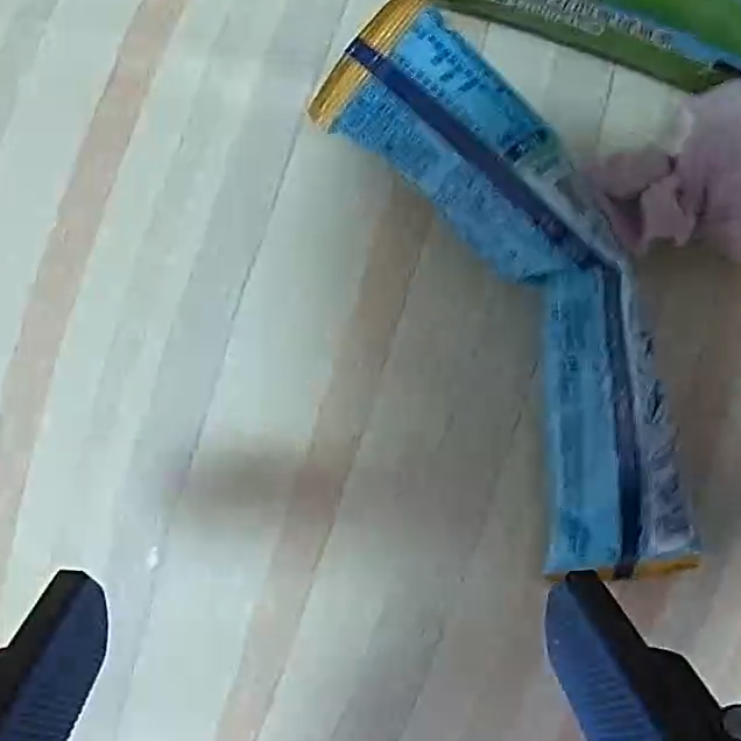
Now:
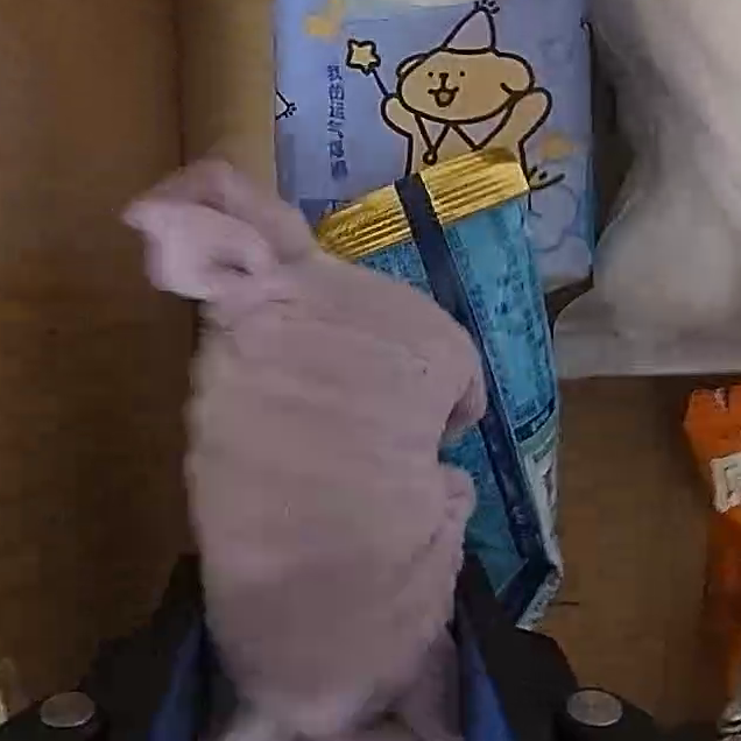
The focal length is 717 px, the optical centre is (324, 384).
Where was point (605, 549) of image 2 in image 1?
out of view
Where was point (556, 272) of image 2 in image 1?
out of view
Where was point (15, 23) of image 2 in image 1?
out of view
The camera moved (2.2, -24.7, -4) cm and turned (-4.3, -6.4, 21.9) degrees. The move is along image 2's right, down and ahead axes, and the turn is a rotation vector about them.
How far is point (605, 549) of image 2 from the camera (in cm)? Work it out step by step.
In image 1: out of view, so can't triangulate
Estimated depth ~ 17.5 cm
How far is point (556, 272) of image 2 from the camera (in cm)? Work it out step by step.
In image 1: out of view, so can't triangulate
Estimated depth ~ 13.9 cm
